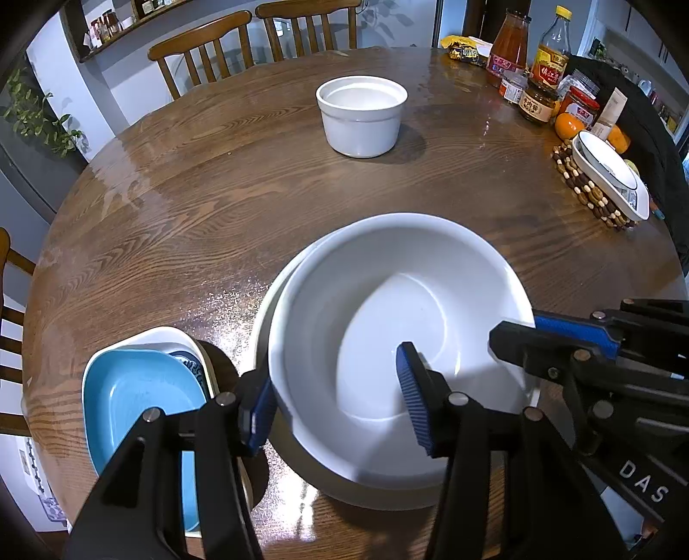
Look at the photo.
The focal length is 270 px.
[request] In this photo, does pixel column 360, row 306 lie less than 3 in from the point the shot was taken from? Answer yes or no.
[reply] no
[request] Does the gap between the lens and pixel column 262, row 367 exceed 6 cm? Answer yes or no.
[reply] yes
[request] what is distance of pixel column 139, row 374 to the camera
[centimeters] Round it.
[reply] 14 cm
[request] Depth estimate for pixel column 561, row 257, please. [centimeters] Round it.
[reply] 19 cm
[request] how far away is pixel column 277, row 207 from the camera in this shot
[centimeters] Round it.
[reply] 22 cm
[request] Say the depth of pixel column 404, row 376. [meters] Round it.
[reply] 0.11 m
